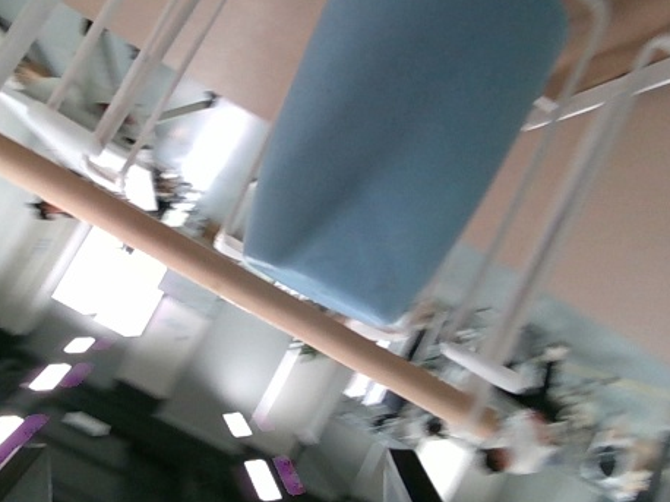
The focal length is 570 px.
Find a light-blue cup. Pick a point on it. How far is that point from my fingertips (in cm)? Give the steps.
Where the fingertips would meet: at (220, 457), depth ≈ 16.4 cm
Light-blue cup: at (438, 38), depth ≈ 16.5 cm
Forward = object depth - fingertip depth = 16.5 - 16.4 = 0.1 cm
Right of the fingertips ≈ 6.3 cm
Down from the fingertips ≈ -12.2 cm
Distance = √(forward² + right² + down²) = √(0.1² + 6.3² + (-12.2)²) = 13.7 cm
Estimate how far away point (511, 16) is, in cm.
16.5
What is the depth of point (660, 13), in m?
0.206
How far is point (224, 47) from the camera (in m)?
0.446
